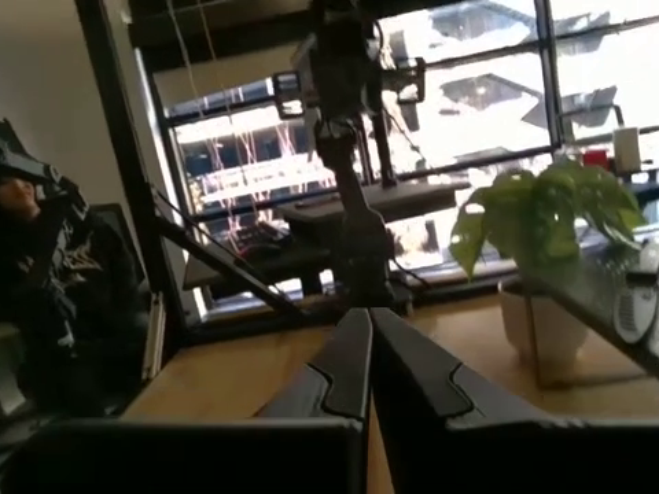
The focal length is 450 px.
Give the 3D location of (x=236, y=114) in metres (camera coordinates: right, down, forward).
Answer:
(-0.764, -1.094, 3.666)

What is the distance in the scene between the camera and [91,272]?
1.821m

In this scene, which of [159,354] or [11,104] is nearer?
[159,354]

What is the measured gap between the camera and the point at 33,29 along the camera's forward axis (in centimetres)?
325.8

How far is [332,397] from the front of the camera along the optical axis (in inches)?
2.47

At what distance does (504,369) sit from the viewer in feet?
1.687

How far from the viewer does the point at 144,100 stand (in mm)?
3840

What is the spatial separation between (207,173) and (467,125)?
2.231 meters

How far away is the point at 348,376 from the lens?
0.226 feet

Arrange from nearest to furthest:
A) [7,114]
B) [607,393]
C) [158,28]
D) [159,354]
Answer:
1. [607,393]
2. [159,354]
3. [7,114]
4. [158,28]

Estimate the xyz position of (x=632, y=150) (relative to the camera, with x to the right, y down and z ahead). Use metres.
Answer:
(1.517, -0.485, 2.193)

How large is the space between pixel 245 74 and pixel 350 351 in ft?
13.327

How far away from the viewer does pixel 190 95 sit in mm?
3870

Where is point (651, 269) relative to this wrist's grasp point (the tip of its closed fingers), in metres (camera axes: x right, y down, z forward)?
(0.232, -0.001, 0.221)

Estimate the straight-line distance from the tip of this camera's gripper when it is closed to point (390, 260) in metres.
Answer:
0.676

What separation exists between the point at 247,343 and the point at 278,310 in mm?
77

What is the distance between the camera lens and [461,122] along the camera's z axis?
371.8 cm

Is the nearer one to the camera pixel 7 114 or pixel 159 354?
pixel 159 354

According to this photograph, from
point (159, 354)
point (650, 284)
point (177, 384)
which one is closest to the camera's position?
point (650, 284)

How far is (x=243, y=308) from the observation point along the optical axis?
0.908 m

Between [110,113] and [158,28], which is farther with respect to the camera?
[158,28]

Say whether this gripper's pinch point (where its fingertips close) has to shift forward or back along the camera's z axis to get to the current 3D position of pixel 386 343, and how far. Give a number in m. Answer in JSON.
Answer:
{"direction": "back", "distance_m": 0.025}

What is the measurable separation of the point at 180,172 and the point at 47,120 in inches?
41.25

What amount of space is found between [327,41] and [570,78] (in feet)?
12.292

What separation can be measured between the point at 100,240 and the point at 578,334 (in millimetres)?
1940

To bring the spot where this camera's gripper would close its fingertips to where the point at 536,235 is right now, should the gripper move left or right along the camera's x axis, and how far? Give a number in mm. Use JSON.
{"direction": "right", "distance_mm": 186}

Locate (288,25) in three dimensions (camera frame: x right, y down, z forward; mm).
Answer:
(-337, -1847, 3683)
